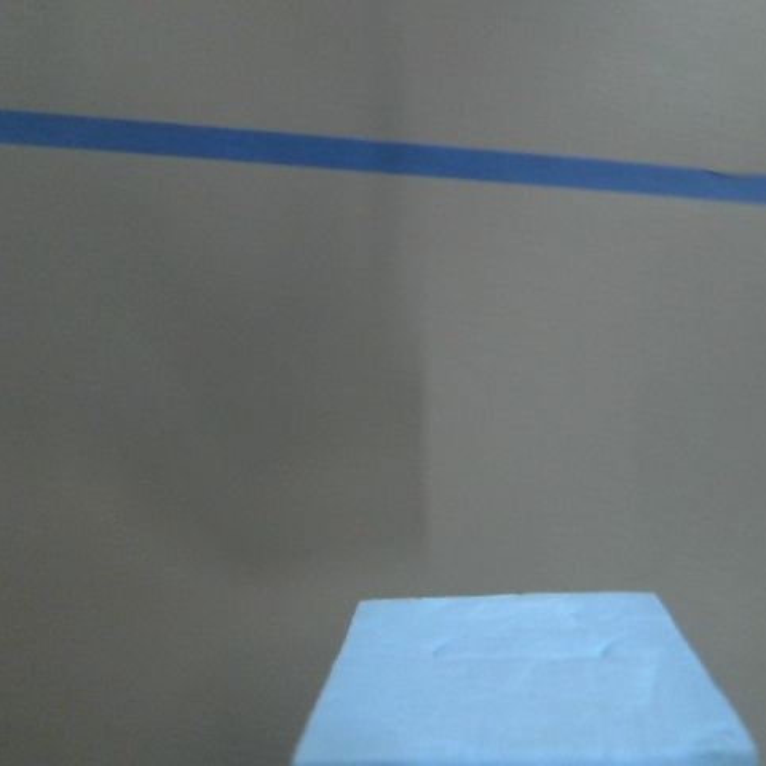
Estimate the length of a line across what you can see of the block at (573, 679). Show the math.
Real span ≈ 7.4 cm
Edge pixels: (329, 679), (709, 679)
Span in pixels = 709 - 329 = 380 px
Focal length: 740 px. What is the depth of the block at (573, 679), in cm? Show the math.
Depth = focal length × real span / span in pixels = 740 × 7.4 / 380 = 14.4 cm
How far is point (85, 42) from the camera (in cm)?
21.1
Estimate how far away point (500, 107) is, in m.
0.221
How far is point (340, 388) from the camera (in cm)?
22.5
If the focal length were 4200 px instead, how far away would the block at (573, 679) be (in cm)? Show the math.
Depth = focal length × real span / span in pixels = 4200 × 7.4 / 380 = 81.8 cm
